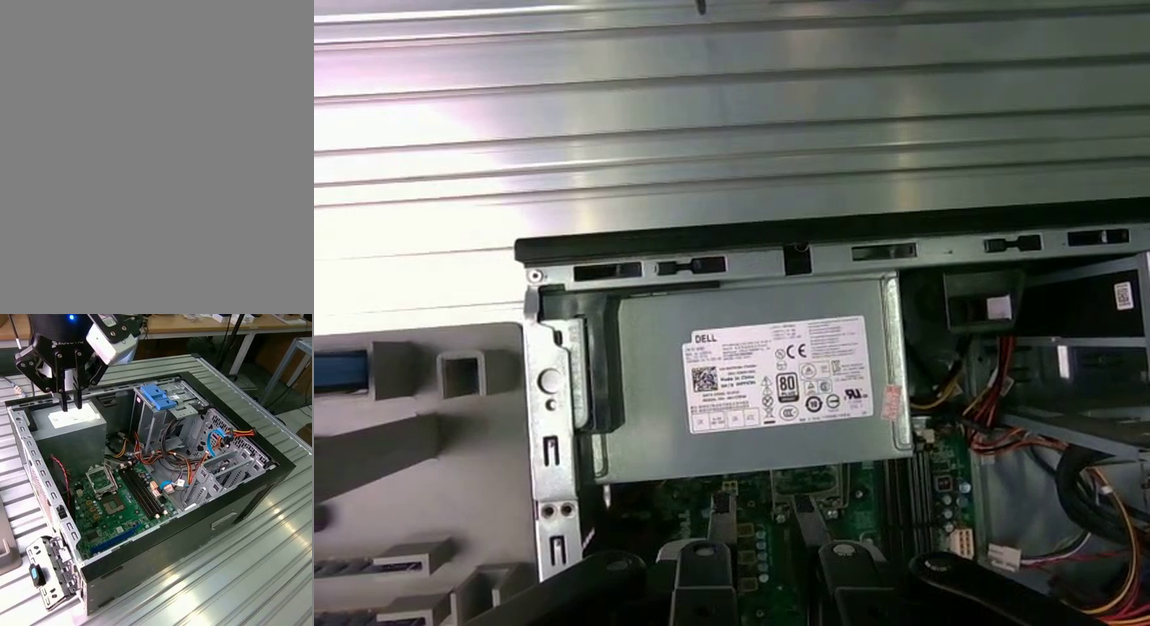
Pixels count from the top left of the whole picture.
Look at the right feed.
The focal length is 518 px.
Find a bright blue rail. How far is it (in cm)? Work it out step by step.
Position in the image: (341, 369)
Endpoints: (341, 352), (341, 393)
Size in pixels = 393 - 352 = 41 px
Physical size ≈ 2.4 cm
Depth = focal length × physical size / size in pixels = 518 × 2.4 / 41 = 30.3 cm
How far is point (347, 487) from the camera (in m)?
0.269
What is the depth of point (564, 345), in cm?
20.0
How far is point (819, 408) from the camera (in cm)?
21.6
